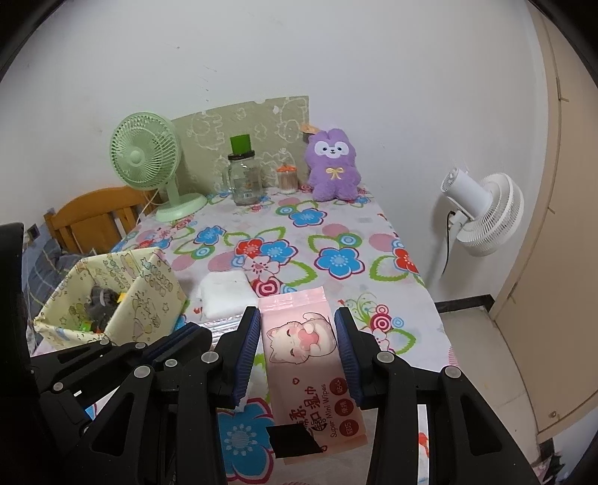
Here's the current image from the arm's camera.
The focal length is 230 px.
[request] Check which of the surface at (153, 144) and the surface at (425, 229) is farther from the camera.
[reply] the surface at (425, 229)
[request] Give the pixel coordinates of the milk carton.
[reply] can't see any milk carton
[request] What's the camera depth reading for the surface at (335, 353) in millimetres?
[reply] approximately 103 millimeters
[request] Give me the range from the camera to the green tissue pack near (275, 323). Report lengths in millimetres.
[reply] not in this picture
